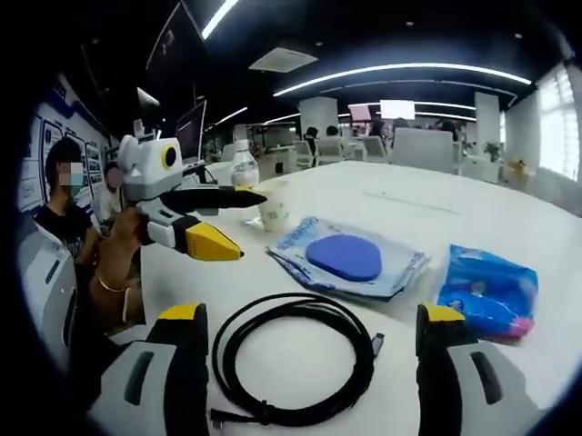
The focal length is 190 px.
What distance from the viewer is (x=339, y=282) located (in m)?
0.211

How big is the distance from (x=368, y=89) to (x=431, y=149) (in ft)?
13.201

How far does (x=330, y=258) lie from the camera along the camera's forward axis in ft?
0.812

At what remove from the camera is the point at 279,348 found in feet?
0.476

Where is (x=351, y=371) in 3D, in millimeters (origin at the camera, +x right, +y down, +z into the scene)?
(35, 122, 117)

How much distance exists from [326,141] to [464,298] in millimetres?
3069

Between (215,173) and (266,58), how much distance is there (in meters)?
2.435

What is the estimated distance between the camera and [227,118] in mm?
4454

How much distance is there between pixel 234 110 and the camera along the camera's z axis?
4375 mm

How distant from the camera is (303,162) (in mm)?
3443

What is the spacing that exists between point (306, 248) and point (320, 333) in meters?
0.136

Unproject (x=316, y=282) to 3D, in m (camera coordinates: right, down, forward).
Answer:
(0.010, 0.071, 0.214)

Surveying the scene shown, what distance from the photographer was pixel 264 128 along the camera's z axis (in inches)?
185.95

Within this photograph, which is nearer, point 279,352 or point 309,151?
point 279,352

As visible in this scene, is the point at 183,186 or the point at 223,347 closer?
the point at 223,347

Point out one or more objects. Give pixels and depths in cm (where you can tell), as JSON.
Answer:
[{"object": "coiled black cable", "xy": [291, 358]}, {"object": "blue snack packet", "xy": [491, 291]}, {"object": "white table", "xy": [436, 196], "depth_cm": 47.3}, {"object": "clear printed pouch", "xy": [350, 260]}, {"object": "paper cup", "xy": [272, 207], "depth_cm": 32.8}, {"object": "plastic water bottle", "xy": [244, 173]}]

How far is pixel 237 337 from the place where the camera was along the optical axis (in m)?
0.146

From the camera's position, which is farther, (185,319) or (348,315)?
(348,315)
